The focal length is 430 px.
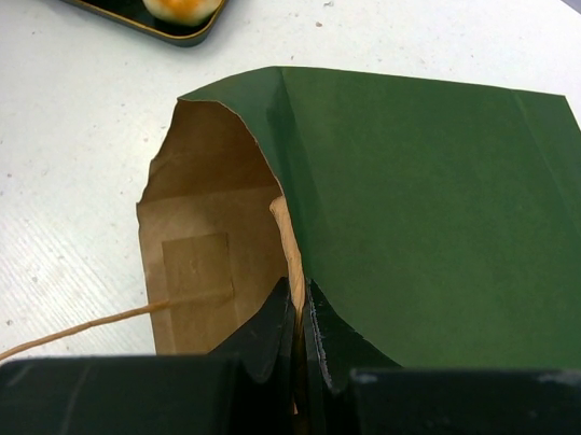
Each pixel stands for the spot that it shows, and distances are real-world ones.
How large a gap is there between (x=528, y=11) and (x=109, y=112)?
43.2 cm

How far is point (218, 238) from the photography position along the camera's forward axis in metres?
0.284

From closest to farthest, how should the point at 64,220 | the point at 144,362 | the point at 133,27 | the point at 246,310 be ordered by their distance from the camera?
the point at 144,362 → the point at 246,310 → the point at 64,220 → the point at 133,27

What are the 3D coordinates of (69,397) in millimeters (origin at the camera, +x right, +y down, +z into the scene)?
(-17, 14, 32)

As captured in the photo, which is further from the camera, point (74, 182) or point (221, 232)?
point (74, 182)

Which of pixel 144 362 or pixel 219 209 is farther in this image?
pixel 219 209

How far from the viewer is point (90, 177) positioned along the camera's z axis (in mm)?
364

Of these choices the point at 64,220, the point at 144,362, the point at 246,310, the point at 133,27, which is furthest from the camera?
the point at 133,27

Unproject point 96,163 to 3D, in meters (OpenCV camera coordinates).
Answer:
(-0.167, -0.047, 0.368)

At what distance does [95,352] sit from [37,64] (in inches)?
10.57

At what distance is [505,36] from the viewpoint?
42.3cm

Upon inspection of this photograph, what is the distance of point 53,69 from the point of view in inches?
15.48

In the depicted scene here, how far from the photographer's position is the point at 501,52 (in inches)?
16.39

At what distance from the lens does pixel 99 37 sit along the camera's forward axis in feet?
1.327

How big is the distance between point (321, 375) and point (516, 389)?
4.2cm

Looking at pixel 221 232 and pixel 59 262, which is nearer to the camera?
pixel 221 232

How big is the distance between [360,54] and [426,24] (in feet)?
0.262

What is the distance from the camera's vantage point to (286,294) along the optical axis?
0.404ft

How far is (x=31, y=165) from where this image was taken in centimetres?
36.6

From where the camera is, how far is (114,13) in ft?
1.267

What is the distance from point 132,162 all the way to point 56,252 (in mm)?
96

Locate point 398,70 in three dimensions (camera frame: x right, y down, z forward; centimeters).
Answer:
(10.4, -14.2, 40.5)

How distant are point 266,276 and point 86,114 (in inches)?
9.23
